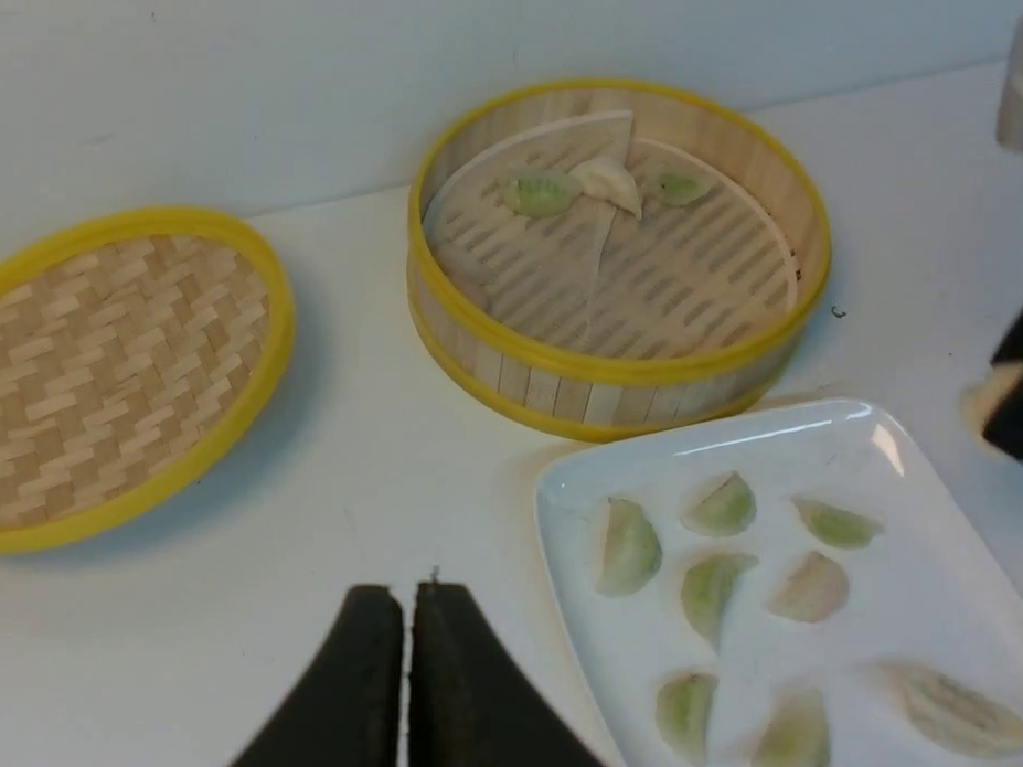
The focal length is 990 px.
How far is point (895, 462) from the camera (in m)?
0.57
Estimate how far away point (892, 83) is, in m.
0.79
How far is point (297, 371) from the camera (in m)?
0.64
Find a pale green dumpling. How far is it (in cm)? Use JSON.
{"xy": [720, 514], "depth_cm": 55.7}
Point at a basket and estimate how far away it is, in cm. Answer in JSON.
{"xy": [607, 321], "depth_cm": 61.2}
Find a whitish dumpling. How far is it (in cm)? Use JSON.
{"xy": [631, 553], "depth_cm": 53.9}
